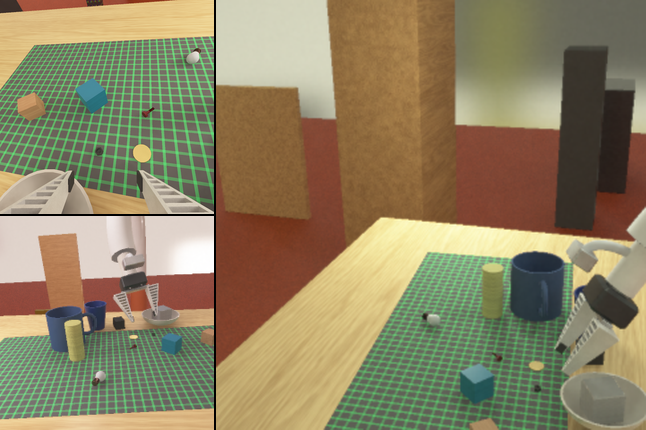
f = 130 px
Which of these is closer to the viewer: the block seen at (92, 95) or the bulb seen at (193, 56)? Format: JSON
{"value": "block"}
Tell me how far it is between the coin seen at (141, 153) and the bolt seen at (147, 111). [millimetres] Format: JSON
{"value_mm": 60}
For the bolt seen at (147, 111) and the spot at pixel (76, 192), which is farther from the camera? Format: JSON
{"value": "bolt seen at (147, 111)"}
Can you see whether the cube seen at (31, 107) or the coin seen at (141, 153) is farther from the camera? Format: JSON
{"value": "cube"}
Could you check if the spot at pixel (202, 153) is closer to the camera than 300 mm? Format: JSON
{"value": true}
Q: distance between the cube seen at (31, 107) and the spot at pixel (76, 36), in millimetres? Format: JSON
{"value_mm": 252}
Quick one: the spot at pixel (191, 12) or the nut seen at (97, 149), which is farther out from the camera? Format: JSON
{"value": "spot at pixel (191, 12)"}
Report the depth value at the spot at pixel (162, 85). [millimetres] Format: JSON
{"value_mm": 227}
